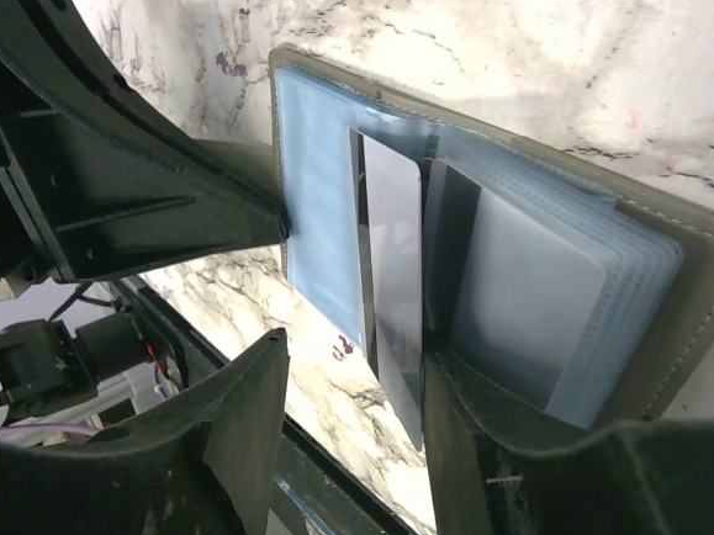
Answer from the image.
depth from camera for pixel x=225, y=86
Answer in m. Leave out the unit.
0.219
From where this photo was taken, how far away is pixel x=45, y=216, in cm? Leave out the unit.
17.1
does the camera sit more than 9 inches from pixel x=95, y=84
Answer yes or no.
No
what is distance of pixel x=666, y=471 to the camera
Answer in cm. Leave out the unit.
3.1
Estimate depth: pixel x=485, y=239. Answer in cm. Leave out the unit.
10.8
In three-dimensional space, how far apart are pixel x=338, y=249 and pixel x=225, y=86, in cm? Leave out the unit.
10.2
